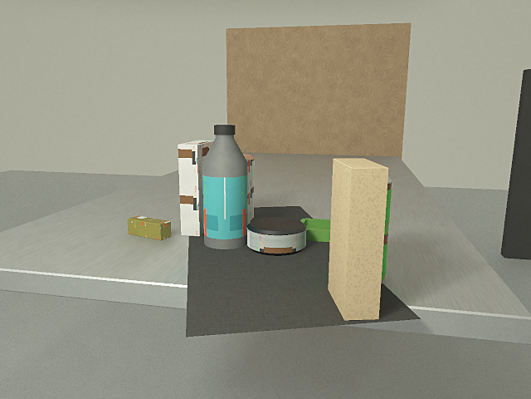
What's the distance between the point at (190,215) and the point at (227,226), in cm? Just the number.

8.9

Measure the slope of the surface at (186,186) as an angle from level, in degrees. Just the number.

90

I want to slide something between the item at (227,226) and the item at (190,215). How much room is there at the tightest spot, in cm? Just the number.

2.0

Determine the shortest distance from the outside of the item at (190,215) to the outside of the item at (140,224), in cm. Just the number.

1.6

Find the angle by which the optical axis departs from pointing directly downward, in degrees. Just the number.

78

